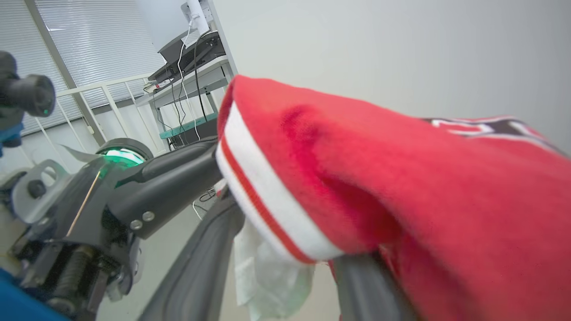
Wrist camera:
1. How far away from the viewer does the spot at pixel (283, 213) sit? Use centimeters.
6.9
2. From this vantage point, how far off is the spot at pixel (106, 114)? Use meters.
1.865
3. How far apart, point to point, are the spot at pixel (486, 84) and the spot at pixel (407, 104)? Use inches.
6.3
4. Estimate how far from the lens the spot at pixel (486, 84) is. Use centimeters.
44.6
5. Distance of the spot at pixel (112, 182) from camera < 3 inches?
no
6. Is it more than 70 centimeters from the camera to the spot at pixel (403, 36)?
no
